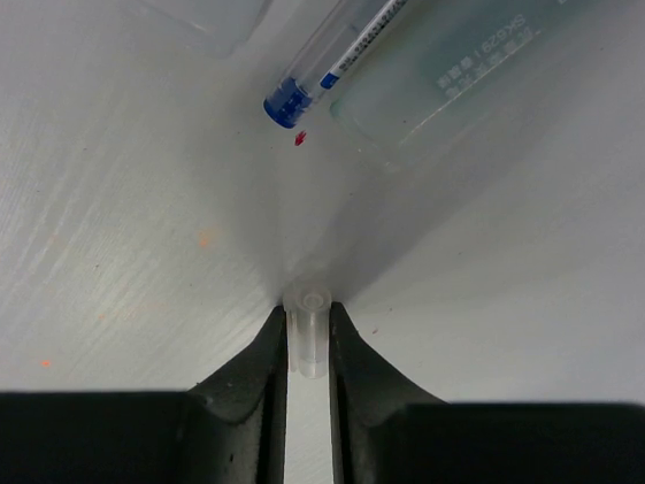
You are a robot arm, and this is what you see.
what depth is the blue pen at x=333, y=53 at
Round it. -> 9 centimeters
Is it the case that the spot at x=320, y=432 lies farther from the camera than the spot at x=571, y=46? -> Yes
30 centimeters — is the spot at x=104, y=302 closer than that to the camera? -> Yes
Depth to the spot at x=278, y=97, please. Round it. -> 9 centimeters
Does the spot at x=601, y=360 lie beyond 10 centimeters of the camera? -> Yes
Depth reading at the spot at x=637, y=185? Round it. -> 13 centimeters
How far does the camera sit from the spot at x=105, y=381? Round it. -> 17 centimeters
